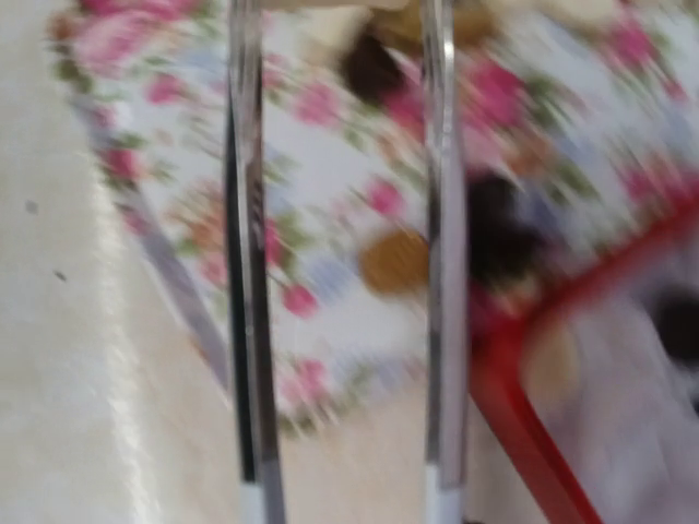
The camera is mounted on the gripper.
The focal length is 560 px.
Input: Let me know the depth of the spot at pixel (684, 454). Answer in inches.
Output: Roughly 8.0 inches.
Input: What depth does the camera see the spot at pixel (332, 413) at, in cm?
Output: Roughly 21.3 centimetres.
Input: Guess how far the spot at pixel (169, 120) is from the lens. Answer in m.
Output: Roughly 0.224 metres.
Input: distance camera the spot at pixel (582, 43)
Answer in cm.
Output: Roughly 23.9 centimetres.
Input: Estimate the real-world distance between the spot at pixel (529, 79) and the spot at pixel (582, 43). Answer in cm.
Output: Roughly 3.6 centimetres.
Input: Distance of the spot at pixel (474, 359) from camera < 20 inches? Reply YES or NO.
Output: YES.
